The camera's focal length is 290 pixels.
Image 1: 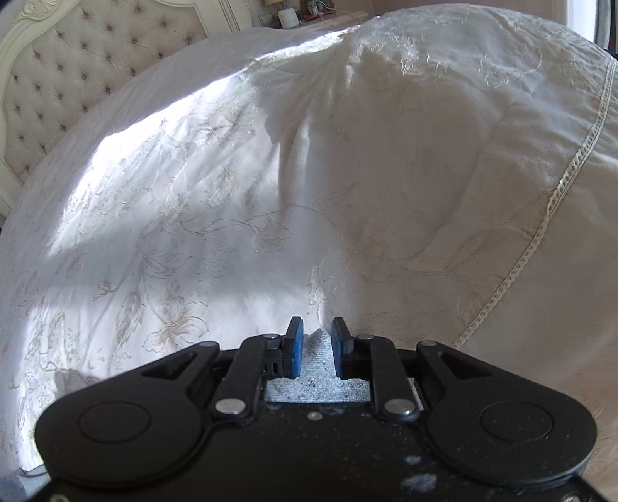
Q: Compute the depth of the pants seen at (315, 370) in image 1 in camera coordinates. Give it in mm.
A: 201mm from the camera.
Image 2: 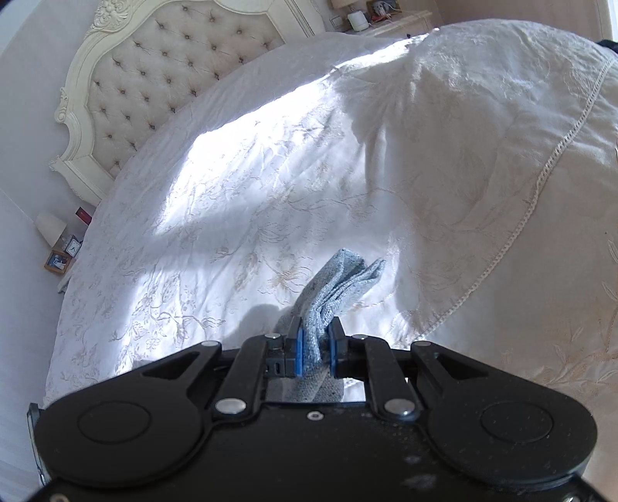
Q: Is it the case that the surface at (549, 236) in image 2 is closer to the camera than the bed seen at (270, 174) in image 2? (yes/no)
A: yes
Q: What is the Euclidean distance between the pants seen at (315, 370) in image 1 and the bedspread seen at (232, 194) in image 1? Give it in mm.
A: Around 230mm.
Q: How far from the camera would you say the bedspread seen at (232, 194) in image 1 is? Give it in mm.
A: 333mm from the camera.
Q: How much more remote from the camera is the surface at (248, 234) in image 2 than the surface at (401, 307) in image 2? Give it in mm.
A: 189mm farther.
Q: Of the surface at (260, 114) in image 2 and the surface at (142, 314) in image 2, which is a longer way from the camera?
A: The surface at (260, 114) in image 2 is deeper.
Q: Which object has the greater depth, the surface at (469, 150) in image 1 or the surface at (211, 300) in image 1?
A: That would be the surface at (211, 300) in image 1.
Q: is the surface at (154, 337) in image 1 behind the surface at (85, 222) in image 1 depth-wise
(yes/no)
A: no
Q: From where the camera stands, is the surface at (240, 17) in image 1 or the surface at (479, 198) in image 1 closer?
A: The surface at (479, 198) in image 1 sits closer.
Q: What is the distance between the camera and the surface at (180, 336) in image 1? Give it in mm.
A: The camera is 247mm from the surface at (180, 336) in image 1.
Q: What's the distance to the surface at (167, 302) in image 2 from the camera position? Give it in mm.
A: Depth: 482mm.
